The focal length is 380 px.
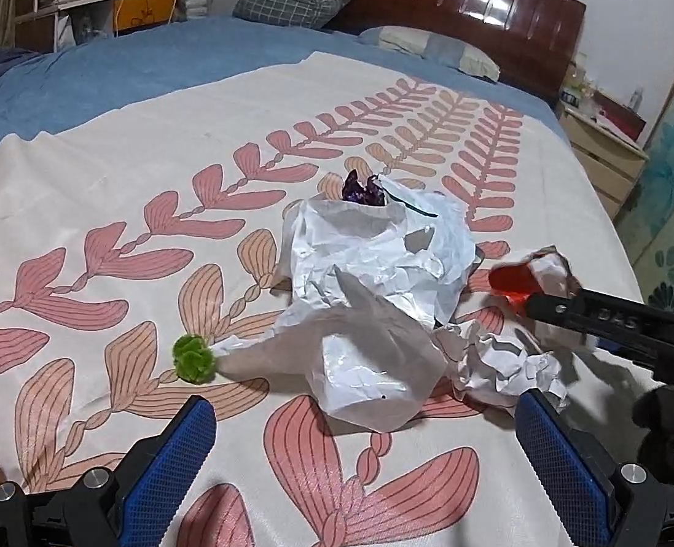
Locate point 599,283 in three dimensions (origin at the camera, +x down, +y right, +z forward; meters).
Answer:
(0.007, 0.290, 0.348)

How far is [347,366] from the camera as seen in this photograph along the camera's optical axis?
0.176m

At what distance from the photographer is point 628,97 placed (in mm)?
1437

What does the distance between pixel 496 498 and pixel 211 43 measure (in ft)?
4.283

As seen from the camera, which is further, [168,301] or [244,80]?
[244,80]

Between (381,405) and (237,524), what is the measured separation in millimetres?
86

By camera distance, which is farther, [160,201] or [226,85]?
[226,85]

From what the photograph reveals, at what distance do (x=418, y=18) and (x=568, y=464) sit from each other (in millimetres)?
2003

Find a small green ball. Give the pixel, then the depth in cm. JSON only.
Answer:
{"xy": [192, 359], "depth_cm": 19.9}

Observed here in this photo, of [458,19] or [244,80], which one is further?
[458,19]

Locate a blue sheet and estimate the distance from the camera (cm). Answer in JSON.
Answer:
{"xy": [86, 68], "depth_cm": 73.0}

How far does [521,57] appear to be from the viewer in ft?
4.836

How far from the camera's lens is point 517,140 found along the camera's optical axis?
27.98 inches

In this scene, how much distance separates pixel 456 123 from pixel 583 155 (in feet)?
3.900

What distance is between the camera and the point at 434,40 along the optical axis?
4.727 feet

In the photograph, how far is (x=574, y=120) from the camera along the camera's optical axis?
137.9 cm

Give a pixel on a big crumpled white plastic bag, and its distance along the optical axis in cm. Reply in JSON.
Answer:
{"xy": [376, 284], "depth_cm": 16.8}

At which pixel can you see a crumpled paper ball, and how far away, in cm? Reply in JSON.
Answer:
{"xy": [504, 364], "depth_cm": 18.6}

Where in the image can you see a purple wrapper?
(359, 188)

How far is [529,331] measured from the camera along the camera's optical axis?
254mm

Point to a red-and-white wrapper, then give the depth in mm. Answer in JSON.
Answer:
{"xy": [529, 277], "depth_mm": 249}

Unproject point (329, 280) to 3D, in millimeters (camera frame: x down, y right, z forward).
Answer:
(3, -4, 181)

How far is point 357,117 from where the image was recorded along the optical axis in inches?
24.33
